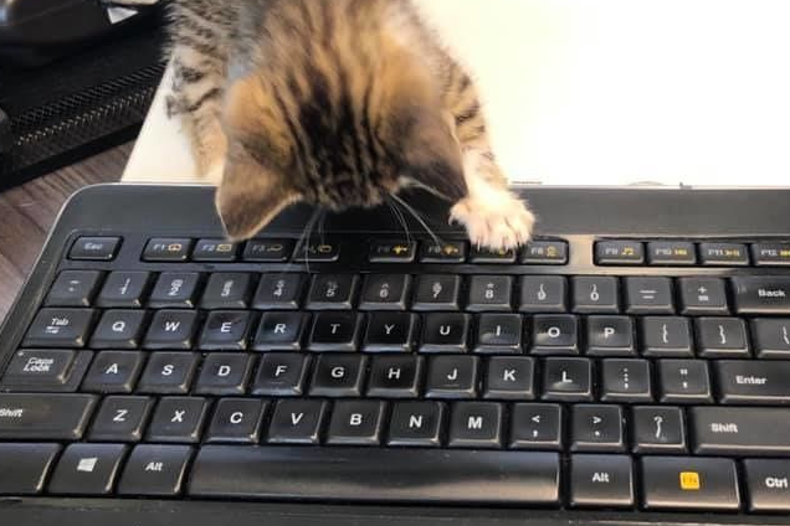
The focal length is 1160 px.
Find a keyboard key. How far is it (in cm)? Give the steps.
Pixel: (378, 476)
Endpoints: (194, 472), (559, 479)
Span in pixels = sqrt((559 - 194)^2 + (479 - 472)^2) = 365 px
True span ≈ 11.1 cm
Distance = focal length * true span / span in pixels = 1160 * 11.1 / 365 = 35.3 cm
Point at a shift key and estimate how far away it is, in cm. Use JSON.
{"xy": [767, 432], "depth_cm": 35.6}
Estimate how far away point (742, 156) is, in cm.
47.4
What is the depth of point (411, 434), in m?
0.359
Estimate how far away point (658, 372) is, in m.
0.374
